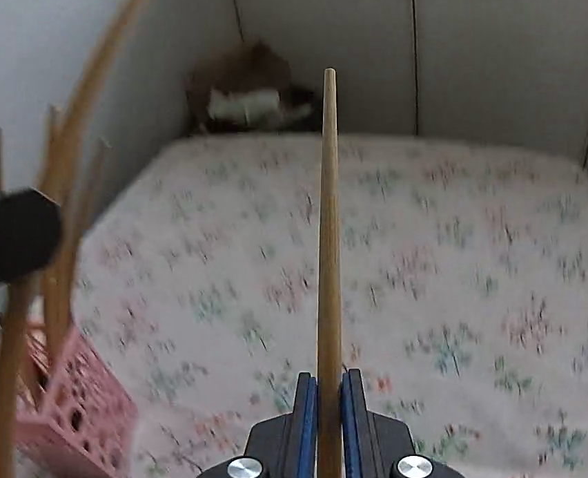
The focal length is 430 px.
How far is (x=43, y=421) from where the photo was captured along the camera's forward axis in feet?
0.601

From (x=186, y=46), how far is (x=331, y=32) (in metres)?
0.306

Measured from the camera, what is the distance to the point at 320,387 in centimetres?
11.4

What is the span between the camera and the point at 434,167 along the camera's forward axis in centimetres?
46.3

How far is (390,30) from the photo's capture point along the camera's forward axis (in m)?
0.795

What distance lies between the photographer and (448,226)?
1.273ft

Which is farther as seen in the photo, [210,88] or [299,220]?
[210,88]

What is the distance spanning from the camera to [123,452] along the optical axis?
0.258 metres

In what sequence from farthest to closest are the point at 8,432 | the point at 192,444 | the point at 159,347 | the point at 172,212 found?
1. the point at 172,212
2. the point at 159,347
3. the point at 192,444
4. the point at 8,432

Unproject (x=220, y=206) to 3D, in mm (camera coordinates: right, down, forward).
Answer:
(-83, -37, 475)

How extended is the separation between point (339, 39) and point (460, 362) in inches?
30.37

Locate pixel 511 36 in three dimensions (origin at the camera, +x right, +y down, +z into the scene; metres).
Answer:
(0.416, -0.416, 0.699)

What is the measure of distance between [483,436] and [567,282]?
0.547 feet

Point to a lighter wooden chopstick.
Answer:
(328,241)

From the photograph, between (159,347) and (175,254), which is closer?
(159,347)

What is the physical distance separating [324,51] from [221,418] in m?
0.816

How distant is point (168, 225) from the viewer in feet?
1.516

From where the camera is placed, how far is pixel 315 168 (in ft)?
1.644
